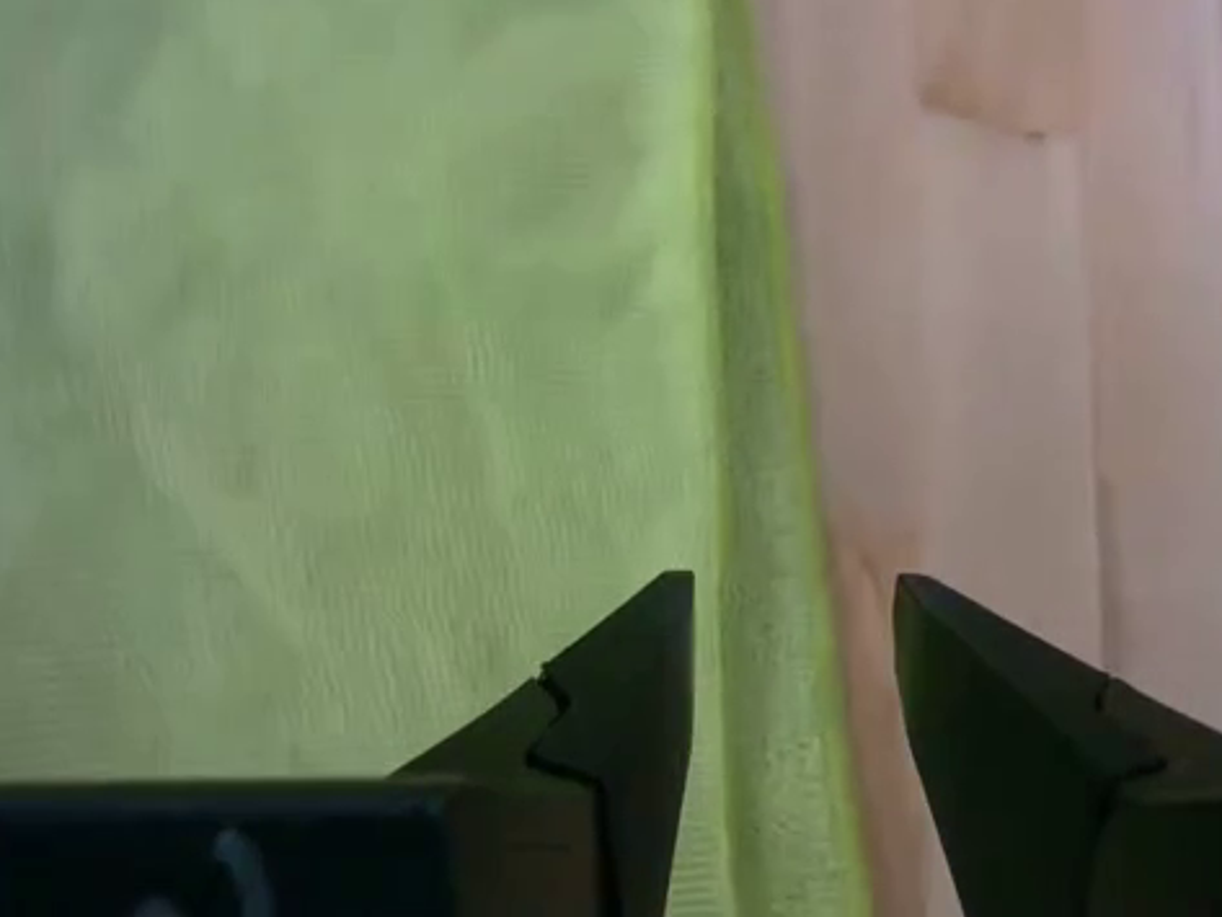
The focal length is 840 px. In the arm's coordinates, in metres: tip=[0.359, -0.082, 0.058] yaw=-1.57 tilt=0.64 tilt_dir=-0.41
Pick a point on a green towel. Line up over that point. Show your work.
Green towel: pixel (342, 368)
Where the gripper would land: (701, 622)
Offset right in the picture ≈ -0.065 m
Offset up in the picture ≈ 0.042 m
Picture right, in the arm's axes = (cos(yaw), sin(yaw)) = (cos(-1.57), sin(-1.57)) = (0.001, -1.000)
Picture up, in the arm's axes = (-sin(yaw), cos(yaw)) = (1.000, 0.001)
Move = offset right * picture right + offset up * picture up = -0.065 * (0.001, -1.000) + 0.042 * (1.000, 0.001) = (0.042, 0.065) m
New position = tip + move = (0.359, -0.082) + (0.042, 0.065) = (0.401, -0.017) m
Length of the move = sqrt(0.042^2 + 0.065^2) = 0.077 m
Lined up already (within 0.02 m)? 0.077 >= 0.02, so no
